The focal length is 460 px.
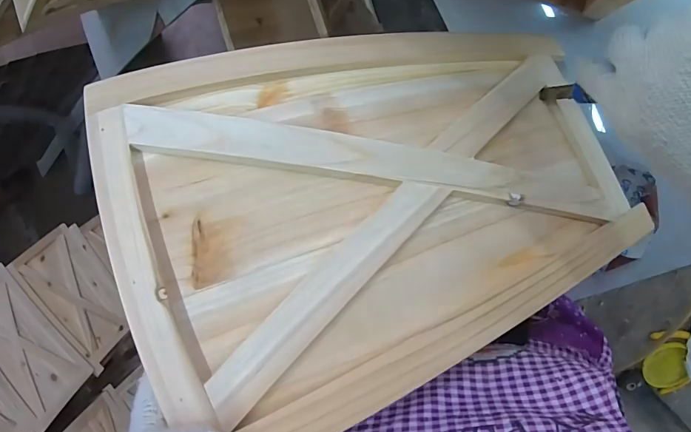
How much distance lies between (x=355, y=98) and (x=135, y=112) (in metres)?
0.14

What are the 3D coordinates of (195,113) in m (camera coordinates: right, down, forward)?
(-0.090, -0.060, 0.254)

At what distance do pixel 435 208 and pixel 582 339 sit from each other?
0.908ft

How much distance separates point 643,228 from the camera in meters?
0.31

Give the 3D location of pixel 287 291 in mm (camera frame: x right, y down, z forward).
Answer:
(-31, 39, 238)

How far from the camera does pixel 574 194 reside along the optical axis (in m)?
0.31

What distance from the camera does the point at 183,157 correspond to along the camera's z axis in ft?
0.82

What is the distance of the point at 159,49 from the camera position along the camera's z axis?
148.8cm

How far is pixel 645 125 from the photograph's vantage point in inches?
7.38

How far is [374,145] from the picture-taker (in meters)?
0.27

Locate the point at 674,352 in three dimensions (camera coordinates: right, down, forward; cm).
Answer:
(43.9, 18.5, 47.7)

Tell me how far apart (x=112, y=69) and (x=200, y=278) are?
105.0cm

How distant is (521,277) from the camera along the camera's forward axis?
0.27 meters

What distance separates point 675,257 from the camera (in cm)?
43.5

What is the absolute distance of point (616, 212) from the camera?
1.015 feet
